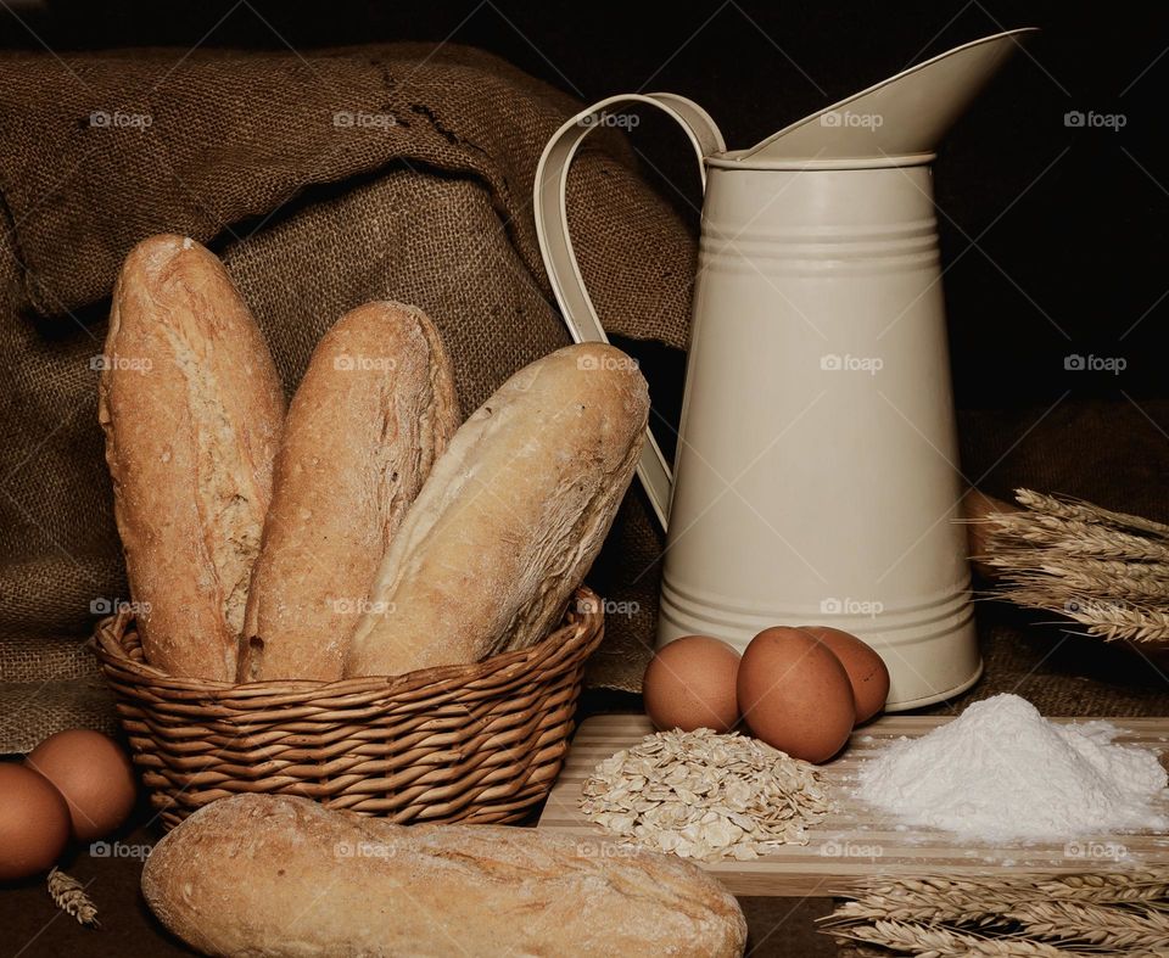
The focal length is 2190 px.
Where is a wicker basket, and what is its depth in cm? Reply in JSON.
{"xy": [358, 732], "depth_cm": 81.5}
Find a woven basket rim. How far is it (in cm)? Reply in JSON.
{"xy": [466, 673], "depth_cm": 82.0}
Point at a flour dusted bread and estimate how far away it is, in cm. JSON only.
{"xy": [189, 448], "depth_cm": 88.2}
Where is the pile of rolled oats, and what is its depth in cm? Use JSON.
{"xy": [705, 796], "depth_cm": 86.2}
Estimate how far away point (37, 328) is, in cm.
103.7
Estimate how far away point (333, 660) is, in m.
0.847
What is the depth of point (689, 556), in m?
0.984
